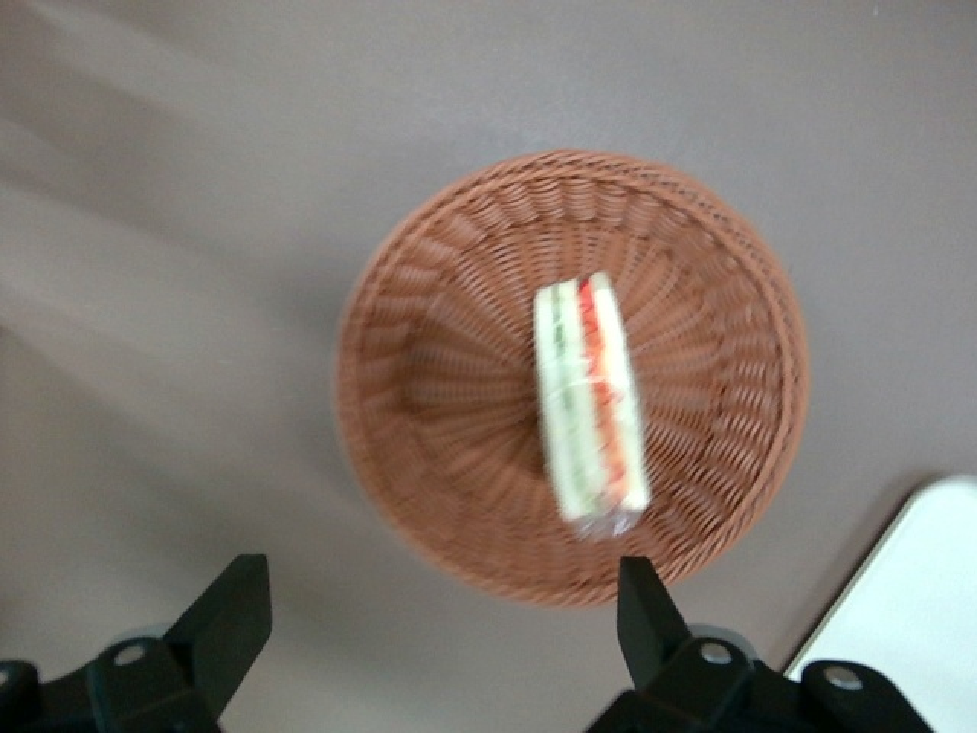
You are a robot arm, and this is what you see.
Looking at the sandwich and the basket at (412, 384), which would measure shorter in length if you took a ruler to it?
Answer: the sandwich
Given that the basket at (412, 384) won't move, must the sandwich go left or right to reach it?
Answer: left
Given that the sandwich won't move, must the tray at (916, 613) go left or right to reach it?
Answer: left
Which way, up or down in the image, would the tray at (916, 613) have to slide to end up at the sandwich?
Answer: up
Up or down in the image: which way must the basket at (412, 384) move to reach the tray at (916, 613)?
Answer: down
